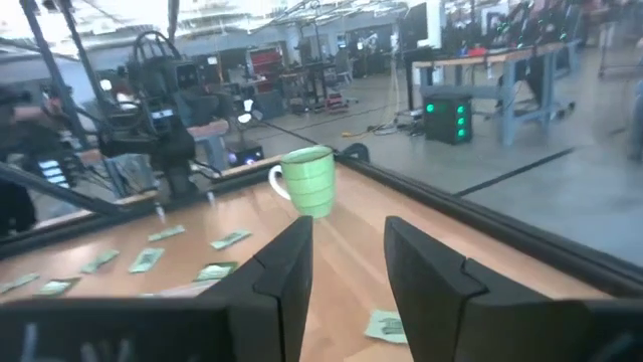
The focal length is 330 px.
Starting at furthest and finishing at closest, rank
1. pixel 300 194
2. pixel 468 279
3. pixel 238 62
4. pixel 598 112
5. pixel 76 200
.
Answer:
1. pixel 238 62
2. pixel 598 112
3. pixel 76 200
4. pixel 300 194
5. pixel 468 279

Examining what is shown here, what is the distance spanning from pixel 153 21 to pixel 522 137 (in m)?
3.741

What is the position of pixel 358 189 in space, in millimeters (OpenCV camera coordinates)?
(72, 17, 630)

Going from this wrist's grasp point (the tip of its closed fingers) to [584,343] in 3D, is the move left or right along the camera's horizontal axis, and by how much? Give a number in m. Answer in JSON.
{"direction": "right", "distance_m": 0.019}

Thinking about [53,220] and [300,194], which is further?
[53,220]

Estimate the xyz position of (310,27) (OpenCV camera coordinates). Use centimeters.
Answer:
(-12.9, -199.1, 423.7)

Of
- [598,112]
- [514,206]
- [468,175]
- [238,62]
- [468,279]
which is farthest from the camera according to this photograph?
[238,62]

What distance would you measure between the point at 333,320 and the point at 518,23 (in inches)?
148.80

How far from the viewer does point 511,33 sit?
319.5 centimetres

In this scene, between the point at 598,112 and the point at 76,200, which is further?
the point at 598,112

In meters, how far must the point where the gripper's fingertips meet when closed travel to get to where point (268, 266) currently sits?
0.045

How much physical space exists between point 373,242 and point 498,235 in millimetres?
157

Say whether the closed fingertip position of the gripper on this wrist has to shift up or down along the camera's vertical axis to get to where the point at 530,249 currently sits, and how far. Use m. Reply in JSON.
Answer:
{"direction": "down", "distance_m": 0.060}

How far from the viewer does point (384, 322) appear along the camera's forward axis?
0.311 m

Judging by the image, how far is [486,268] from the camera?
6.8 centimetres

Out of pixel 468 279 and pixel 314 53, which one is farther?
pixel 314 53

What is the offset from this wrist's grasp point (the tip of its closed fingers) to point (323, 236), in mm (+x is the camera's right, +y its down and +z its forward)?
(-7, 65, 375)

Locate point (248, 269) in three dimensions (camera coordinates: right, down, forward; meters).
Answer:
(-0.015, 0.019, 0.068)

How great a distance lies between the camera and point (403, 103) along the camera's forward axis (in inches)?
173.37

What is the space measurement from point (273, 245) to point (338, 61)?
15.165 feet

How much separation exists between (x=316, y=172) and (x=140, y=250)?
328 mm

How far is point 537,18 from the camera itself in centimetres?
306.5

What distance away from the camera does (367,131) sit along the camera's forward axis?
4.143 meters

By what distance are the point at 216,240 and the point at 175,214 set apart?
0.622ft

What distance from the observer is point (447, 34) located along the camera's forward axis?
3.440 metres

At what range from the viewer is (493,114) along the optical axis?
348.4cm

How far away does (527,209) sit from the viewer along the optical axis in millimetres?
2060
